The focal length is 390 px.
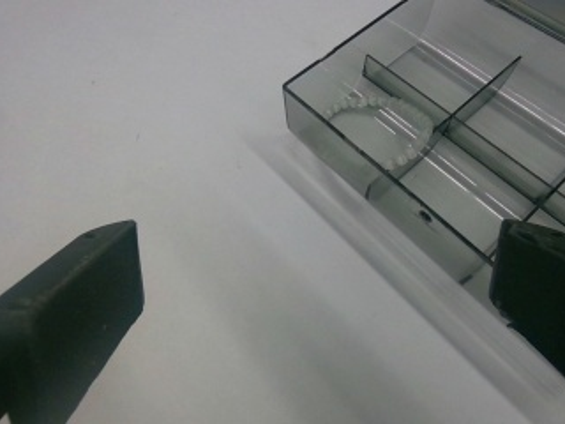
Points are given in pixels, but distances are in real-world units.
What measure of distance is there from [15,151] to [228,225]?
14.7 cm

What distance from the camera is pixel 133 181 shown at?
221mm

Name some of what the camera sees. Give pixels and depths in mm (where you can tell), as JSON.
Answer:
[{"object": "box", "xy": [518, 98], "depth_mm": 225}, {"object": "white bead bracelet", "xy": [382, 133]}]

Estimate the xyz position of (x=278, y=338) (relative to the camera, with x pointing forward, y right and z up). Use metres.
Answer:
(0.179, -0.002, -0.059)

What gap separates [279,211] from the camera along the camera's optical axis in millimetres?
207

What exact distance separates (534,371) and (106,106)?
0.27 metres

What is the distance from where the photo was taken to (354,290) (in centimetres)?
18.6

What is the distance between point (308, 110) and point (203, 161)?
7.5 cm

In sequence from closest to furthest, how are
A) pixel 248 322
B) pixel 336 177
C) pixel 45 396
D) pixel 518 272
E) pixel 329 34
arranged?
pixel 45 396 → pixel 518 272 → pixel 248 322 → pixel 336 177 → pixel 329 34

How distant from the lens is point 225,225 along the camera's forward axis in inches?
8.08

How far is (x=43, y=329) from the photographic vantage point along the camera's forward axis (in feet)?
0.20

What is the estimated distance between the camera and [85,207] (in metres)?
0.21

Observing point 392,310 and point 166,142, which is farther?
point 166,142

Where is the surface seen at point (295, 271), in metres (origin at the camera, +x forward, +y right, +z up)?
(0.192, 0.007, -0.030)

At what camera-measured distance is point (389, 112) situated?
8.83 inches

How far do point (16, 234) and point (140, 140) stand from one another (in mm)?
85

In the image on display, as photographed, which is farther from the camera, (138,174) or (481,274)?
(138,174)

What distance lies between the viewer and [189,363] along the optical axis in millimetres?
176
